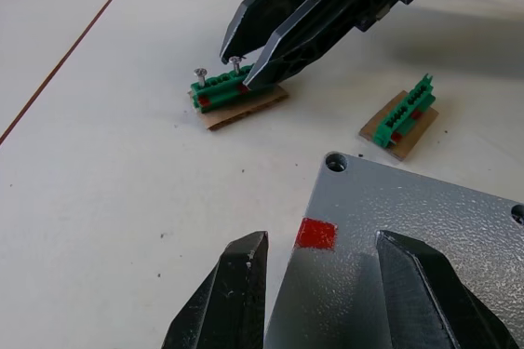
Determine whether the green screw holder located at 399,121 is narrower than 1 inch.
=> yes
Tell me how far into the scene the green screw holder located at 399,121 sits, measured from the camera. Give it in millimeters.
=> It's 190 millimeters away.
